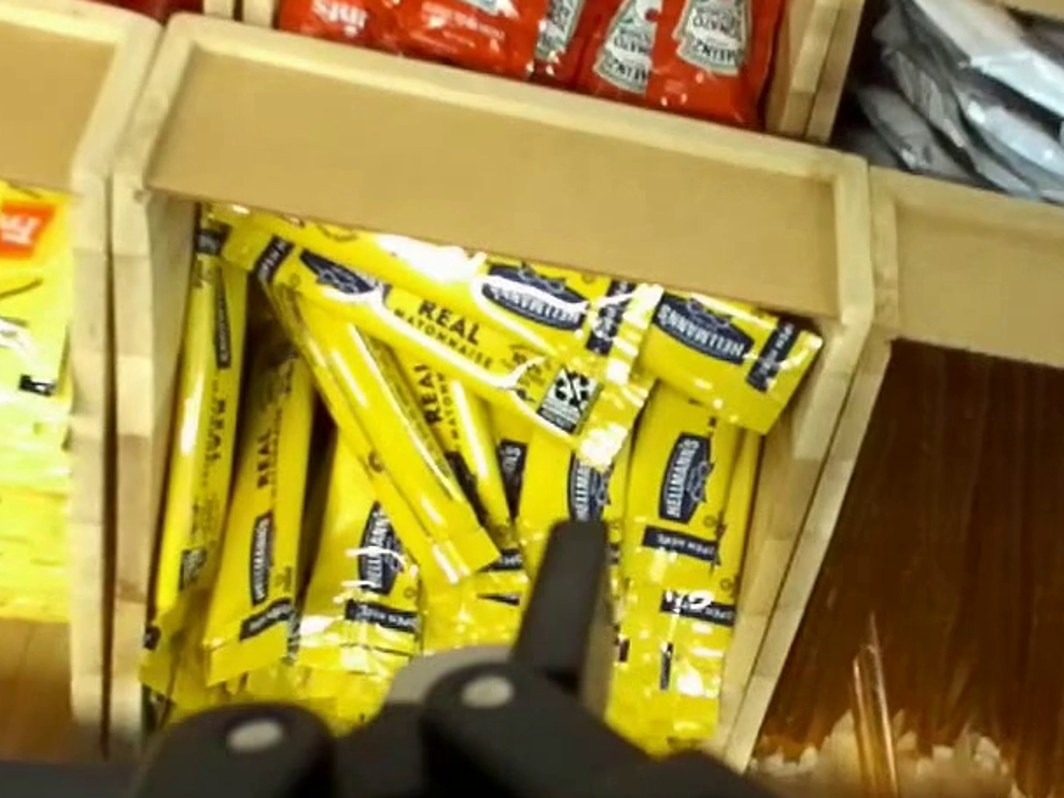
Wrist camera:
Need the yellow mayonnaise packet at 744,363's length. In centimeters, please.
About 3.9 cm.

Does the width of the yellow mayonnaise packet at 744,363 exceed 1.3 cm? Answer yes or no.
Yes.

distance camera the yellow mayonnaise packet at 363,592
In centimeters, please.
About 33.9 cm.

